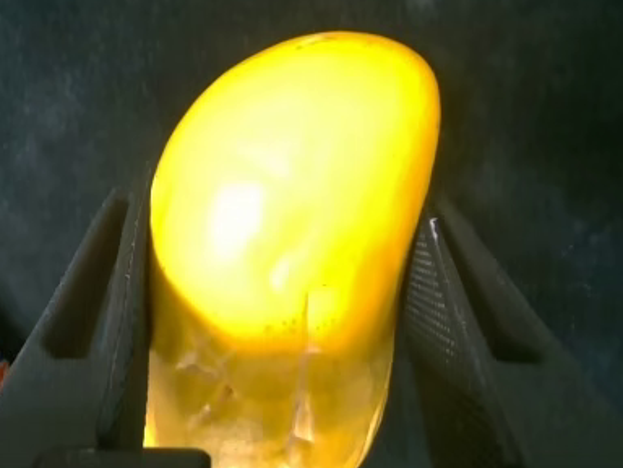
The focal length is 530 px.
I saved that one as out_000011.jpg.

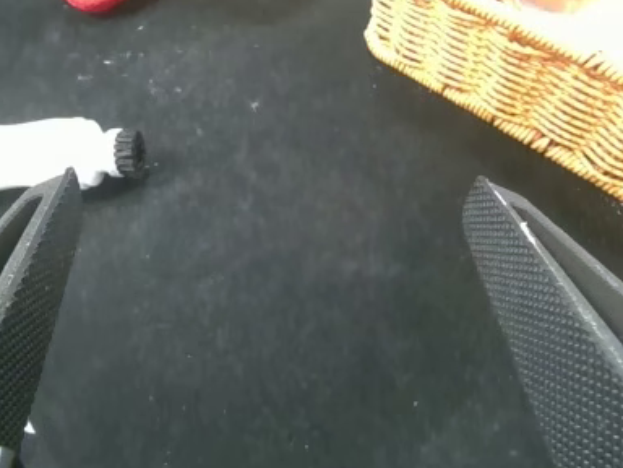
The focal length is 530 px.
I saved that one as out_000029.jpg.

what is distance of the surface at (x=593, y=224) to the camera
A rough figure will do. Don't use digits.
Twenty-seven centimetres
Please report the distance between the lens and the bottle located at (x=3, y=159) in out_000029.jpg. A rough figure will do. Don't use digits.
Twenty-eight centimetres
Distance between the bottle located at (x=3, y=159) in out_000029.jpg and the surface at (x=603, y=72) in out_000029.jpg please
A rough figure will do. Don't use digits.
Thirty centimetres
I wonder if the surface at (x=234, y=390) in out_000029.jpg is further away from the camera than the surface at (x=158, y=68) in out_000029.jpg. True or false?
False
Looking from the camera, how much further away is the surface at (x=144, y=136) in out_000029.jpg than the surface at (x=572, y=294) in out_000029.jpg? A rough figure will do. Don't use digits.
Twenty-two centimetres
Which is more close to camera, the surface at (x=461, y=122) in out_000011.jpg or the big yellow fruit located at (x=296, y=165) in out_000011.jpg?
The big yellow fruit located at (x=296, y=165) in out_000011.jpg
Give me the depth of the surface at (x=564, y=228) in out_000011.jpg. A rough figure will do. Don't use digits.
Thirteen centimetres
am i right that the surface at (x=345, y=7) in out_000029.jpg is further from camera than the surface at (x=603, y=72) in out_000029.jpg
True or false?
True
